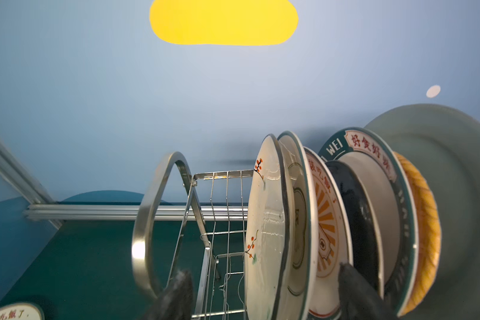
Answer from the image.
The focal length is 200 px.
Q: Comparing the cloud-emblem plate @ (297, 216) with the yellow woven plate @ (423, 231), which one lies closer to the fingertips of the gripper?
A: the cloud-emblem plate
Q: is the black plate @ (359, 216) left of my fingertips? (yes/no)
A: no
Q: With a forward move of 15 centimetres, do the fingertips end up short of where they'd be level with the sunburst plate @ (328, 222)? (yes/no)
A: no
Q: Toward the cloud-emblem plate @ (297, 216): must the pale green plate @ (473, 216) shift left or right in the frame?
A: left
Q: How should the gripper move sideways to line up with the teal-rimmed plate @ (380, 185): to the left or to the right?
A: right
